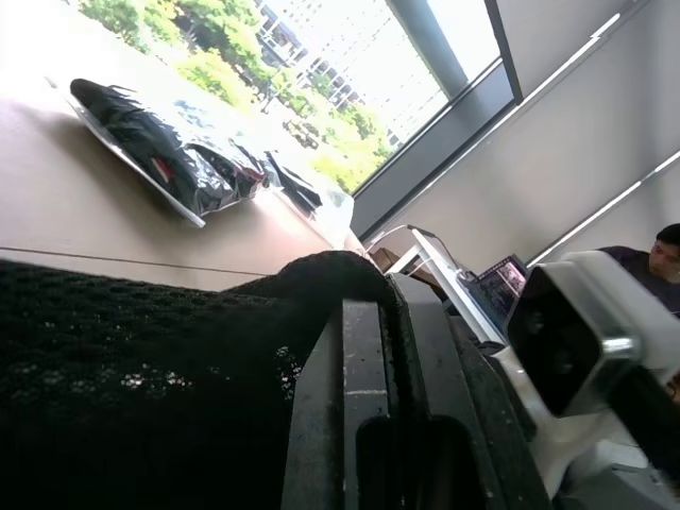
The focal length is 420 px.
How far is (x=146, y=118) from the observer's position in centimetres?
33.3

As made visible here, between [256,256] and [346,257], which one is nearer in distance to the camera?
[346,257]

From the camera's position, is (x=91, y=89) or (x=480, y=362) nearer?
(x=480, y=362)

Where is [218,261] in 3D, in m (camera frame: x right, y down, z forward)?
(-0.104, 0.003, 0.358)

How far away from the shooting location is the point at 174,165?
34.0 cm

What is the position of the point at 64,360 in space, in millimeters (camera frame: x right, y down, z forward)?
(-54, 20, 81)

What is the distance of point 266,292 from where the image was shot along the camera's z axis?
0.11 meters

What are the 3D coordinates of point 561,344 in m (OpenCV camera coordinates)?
(0.068, 0.026, 0.127)

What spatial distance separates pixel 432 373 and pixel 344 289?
0.04 metres

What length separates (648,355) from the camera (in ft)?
0.37

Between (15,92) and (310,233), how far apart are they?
0.40 m

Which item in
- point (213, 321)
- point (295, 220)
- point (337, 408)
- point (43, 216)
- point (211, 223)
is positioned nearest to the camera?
point (337, 408)

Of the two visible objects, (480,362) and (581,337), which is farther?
(581,337)

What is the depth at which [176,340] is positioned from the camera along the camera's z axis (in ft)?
0.29

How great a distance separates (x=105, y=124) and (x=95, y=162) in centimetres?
3.2

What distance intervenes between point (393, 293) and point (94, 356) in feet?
0.20

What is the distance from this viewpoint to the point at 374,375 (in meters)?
0.06

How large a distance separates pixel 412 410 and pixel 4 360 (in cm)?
7.8

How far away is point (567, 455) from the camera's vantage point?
0.524 ft

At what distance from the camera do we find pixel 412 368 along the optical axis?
65mm

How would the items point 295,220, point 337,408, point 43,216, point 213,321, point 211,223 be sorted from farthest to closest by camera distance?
point 295,220 → point 211,223 → point 43,216 → point 213,321 → point 337,408

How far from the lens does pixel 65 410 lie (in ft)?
0.25
